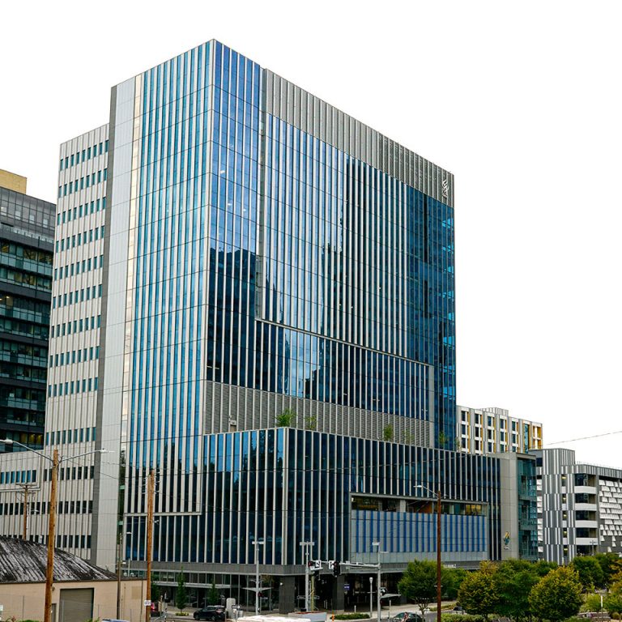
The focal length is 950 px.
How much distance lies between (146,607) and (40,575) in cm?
1140

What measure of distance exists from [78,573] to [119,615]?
4.75 m

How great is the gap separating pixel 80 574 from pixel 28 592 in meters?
6.41

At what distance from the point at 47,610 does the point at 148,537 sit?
21344mm

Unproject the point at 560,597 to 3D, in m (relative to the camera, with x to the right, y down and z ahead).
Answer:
(21.09, 24.16, 79.88)

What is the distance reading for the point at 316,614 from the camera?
73812mm

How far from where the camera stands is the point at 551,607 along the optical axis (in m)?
79.9

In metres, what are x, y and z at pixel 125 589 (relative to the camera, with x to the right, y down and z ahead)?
(-15.21, 22.76, 77.44)

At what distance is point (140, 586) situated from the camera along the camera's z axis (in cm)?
7856

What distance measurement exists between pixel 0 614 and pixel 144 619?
16954 mm

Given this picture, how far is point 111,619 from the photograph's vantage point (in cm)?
6712

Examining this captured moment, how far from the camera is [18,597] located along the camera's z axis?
225 ft

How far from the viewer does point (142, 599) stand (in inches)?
3083

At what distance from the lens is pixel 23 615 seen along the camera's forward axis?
225ft

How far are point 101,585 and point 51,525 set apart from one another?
30116 millimetres

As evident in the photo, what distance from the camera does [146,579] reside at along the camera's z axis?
79.3 m

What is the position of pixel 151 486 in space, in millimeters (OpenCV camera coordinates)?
(-11557, 12669, 68375)

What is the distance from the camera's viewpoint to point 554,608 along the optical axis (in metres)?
79.9
